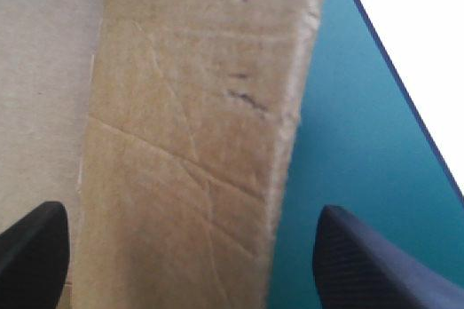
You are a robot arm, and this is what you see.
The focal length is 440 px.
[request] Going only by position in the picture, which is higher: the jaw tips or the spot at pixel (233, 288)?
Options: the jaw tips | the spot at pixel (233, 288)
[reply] the jaw tips
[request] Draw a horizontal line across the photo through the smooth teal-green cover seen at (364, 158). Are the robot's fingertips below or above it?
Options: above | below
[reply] below
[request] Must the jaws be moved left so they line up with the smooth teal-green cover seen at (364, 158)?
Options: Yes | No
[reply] No
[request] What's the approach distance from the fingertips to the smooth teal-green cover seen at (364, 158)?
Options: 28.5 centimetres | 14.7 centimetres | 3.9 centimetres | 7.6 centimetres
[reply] 7.6 centimetres
